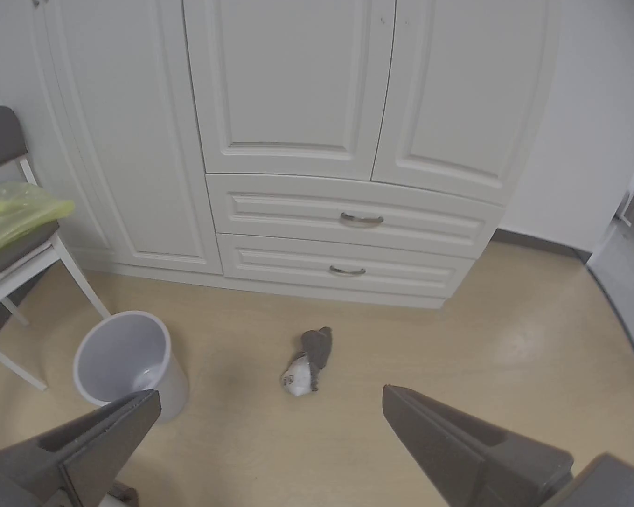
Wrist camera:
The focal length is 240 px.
The camera sees the spot at pixel x=178, y=451 at a depth of 405 mm.
The spot at pixel x=395, y=380 appears at a camera distance of 663 mm.
The estimated depth of the spot at pixel x=120, y=195 from the camera is 558 mm.
